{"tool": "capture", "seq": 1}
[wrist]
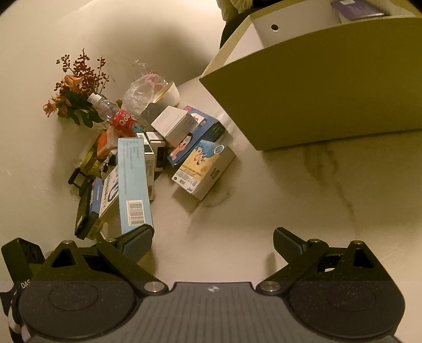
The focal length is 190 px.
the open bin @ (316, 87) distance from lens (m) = 0.132
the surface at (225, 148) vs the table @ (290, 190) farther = surface at (225, 148)
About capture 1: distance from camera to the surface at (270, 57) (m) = 0.126
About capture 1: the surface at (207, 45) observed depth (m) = 0.945
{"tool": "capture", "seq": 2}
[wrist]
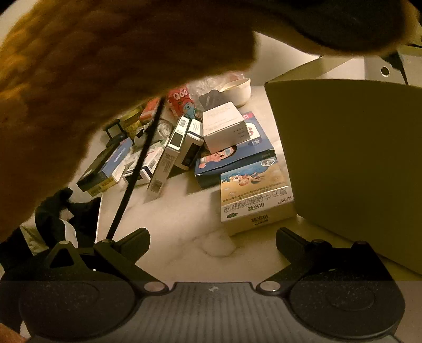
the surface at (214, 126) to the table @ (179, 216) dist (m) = 0.133
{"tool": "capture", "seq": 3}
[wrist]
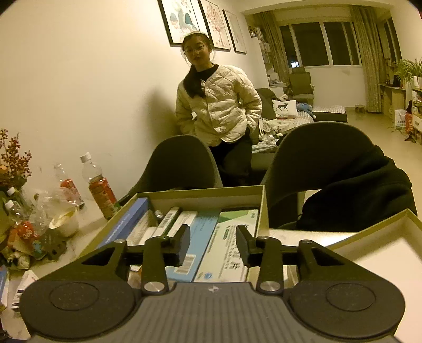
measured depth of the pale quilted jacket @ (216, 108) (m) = 1.039
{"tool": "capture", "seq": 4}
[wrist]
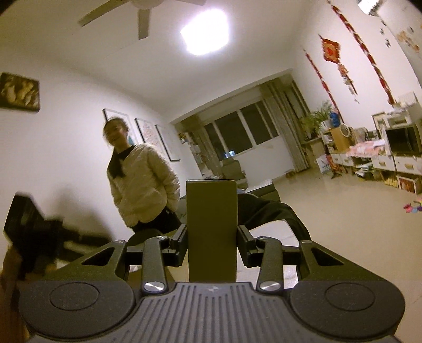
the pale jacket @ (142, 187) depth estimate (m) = 1.199
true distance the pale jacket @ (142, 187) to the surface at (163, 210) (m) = 0.210
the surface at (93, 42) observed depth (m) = 1.416
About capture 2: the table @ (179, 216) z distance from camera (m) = 0.235
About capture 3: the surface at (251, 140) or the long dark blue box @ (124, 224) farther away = surface at (251, 140)
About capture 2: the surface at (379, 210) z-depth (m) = 0.078
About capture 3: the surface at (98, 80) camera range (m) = 0.768
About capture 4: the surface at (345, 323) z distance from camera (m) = 0.032
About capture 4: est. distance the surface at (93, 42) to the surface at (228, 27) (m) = 1.807
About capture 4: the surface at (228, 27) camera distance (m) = 2.168
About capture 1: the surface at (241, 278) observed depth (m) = 0.165
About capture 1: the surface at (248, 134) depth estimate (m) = 0.220
